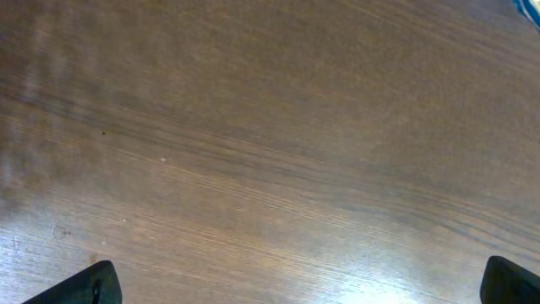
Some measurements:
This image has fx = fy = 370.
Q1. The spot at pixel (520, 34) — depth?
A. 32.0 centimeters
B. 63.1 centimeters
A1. A

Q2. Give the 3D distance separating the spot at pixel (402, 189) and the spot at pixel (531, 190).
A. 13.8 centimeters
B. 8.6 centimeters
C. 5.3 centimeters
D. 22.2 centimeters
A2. A

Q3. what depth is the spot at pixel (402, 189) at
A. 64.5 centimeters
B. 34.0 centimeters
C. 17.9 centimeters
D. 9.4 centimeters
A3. B

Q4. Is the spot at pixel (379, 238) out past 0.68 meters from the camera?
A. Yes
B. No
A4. B

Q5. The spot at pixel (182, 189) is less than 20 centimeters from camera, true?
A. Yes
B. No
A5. B

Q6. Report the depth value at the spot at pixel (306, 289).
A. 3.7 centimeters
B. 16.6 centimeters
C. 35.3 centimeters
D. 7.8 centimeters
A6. C

